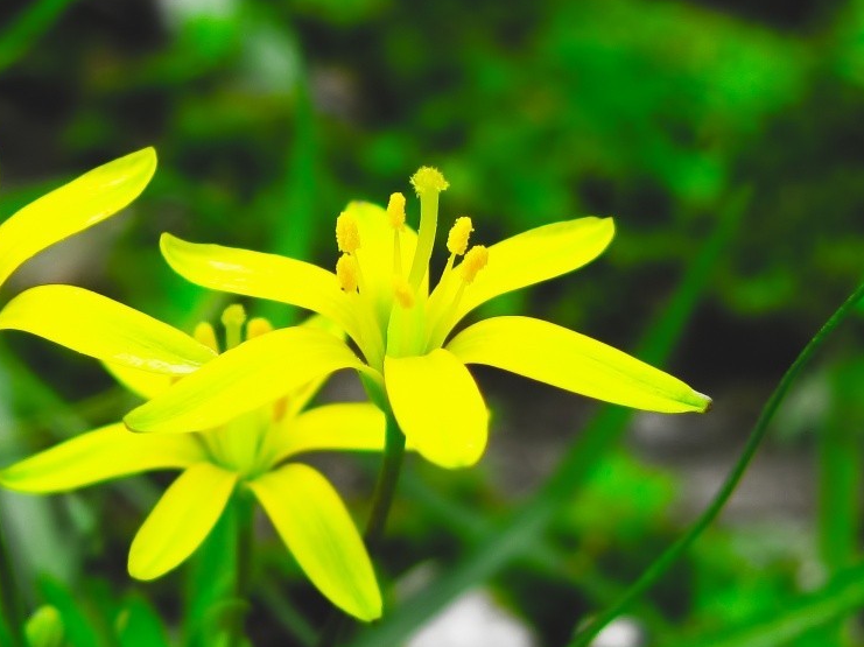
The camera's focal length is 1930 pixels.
What's the distance to the yellow flower located at (407,325) from the camera position?
0.084 metres
How much length does the yellow flower located at (407,325) have?
0.025 metres
Range to the cluster of yellow flowers?
0.083 metres
